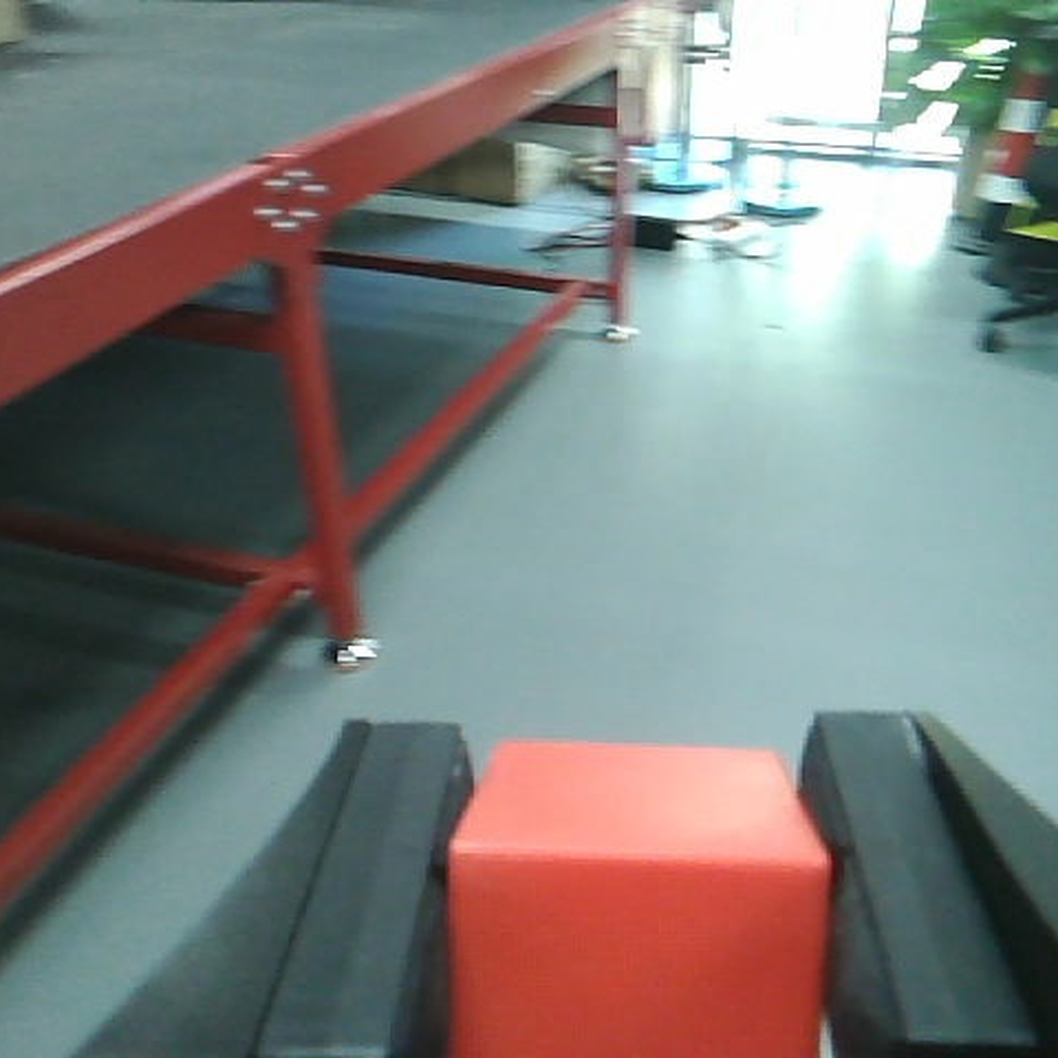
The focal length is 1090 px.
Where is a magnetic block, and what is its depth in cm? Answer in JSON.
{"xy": [640, 887], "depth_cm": 9.1}
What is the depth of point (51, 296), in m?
0.991
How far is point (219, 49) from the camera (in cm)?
184.6
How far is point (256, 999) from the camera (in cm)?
7.8
